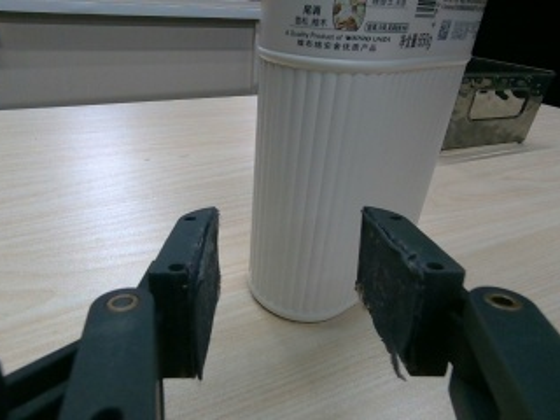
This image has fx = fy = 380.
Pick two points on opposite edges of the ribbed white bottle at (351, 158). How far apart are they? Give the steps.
Actual span ≈ 7.8 cm
Endpoints: (255, 155), (435, 162)
Apparent span = √((435 − 255)² + (162 − 155)²) = 180 px
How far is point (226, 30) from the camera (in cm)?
157.4
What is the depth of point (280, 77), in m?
0.132
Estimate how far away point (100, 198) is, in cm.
27.1
